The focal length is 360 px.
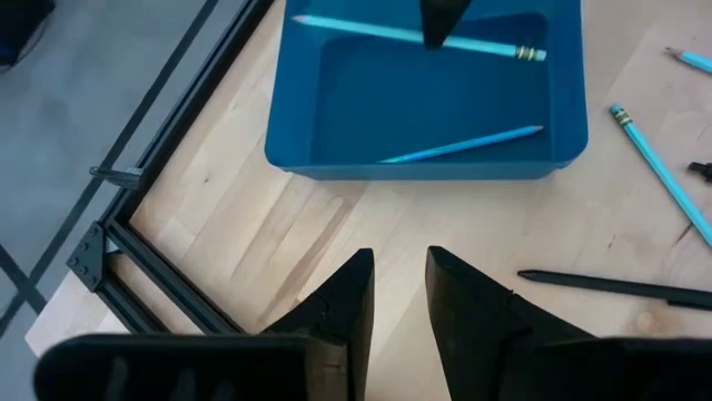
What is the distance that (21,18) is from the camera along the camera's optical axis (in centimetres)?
206.1

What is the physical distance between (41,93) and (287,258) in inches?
95.75

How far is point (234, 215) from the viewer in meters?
0.398

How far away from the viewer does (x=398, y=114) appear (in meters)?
0.365

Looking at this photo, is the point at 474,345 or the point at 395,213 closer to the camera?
the point at 474,345

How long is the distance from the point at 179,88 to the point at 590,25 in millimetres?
1748

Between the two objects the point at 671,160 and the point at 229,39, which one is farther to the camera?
the point at 229,39

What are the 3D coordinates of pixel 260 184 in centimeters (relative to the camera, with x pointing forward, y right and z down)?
(39.6, -10.8, -2.2)

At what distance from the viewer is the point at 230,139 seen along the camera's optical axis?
42.1 cm

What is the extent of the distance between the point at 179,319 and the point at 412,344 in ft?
0.826

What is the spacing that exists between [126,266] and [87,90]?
1970 mm

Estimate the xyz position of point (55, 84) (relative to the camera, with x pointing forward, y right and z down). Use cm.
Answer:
(196.4, -167.8, -66.1)

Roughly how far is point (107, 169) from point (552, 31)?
0.508m

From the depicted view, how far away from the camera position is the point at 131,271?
1.364 feet

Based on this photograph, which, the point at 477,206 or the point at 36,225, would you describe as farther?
the point at 36,225

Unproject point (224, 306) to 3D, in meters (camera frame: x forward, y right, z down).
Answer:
(0.377, -0.142, 0.108)

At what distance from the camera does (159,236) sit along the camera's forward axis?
42.3cm

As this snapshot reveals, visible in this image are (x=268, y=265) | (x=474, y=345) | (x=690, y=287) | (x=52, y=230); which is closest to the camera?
(x=474, y=345)

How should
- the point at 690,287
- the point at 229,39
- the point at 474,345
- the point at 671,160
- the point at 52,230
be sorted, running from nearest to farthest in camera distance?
the point at 474,345 < the point at 690,287 < the point at 671,160 < the point at 229,39 < the point at 52,230

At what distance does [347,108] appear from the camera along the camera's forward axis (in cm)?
38.4

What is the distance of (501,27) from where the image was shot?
35.3 cm

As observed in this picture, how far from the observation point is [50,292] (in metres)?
1.634

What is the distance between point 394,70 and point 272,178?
0.572 ft
